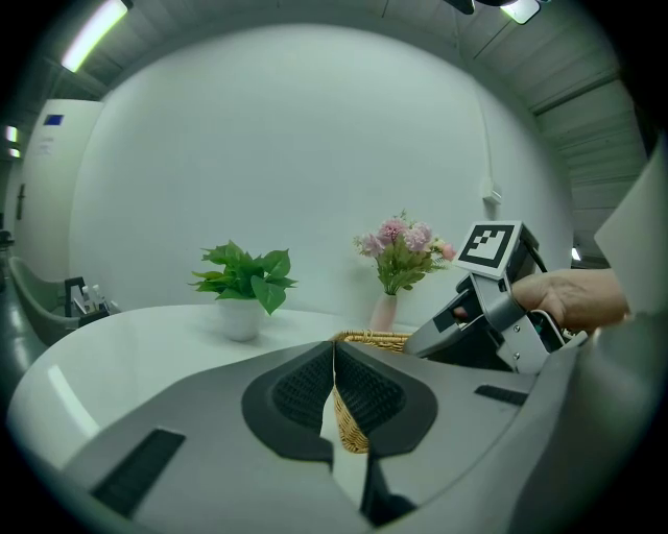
Is the distance from the camera to the surface at 433,200 smaller than the distance from the camera to the surface at 222,315? Format: JSON
Answer:
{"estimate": false}
Is the distance from the camera to the surface at 350,401 smaller than the distance from the camera to the surface at 464,176? Format: JSON
Answer:
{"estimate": true}
Is the distance from the camera to the surface at 280,268 smaller than the distance from the camera to the surface at 453,142? Format: JSON
Answer:
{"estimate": true}
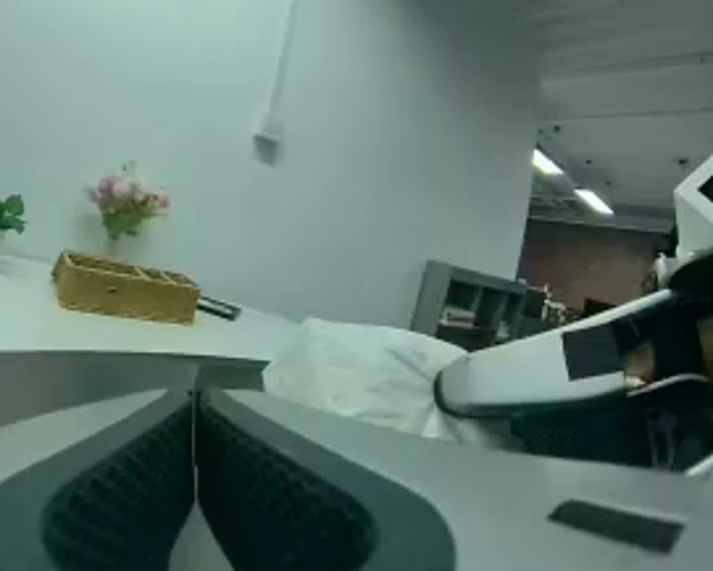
Is the distance from the camera to the container at 122,290 smaller than the distance from the camera to the surface at 332,77? Format: JSON
Answer:
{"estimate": true}
Is the distance from the camera to the surface at 556,269 smaller than the distance from the camera to the surface at 417,172? Format: JSON
Answer:
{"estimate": false}
Is the distance from the camera to the surface at 240,290 smaller than the distance from the camera to the surface at 493,93? Format: JSON
Answer:
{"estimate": true}
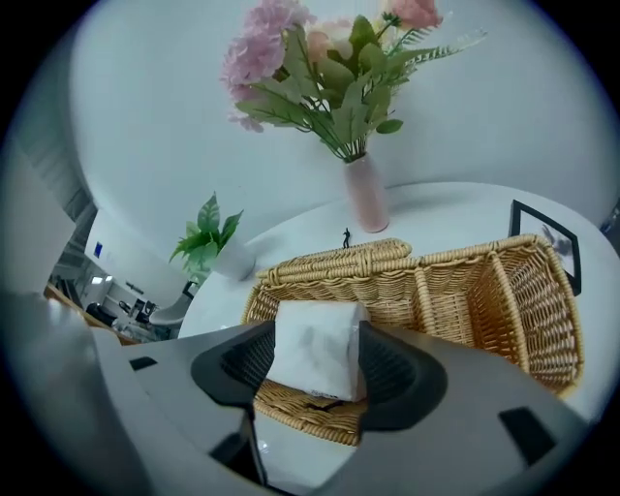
Is the distance from the camera to the surface at 268,149 smaller than the distance from the camera to the surface at 203,305? Format: JSON
Answer:
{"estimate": true}
Is the distance from the camera to the surface at 250,266 smaller than the distance from the camera to the surface at 424,132? Format: JSON
Answer:
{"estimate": false}
Is the distance from the camera to the surface at 311,234 smaller than the distance from the camera to the surface at 224,203? Format: JSON
Answer:
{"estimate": true}
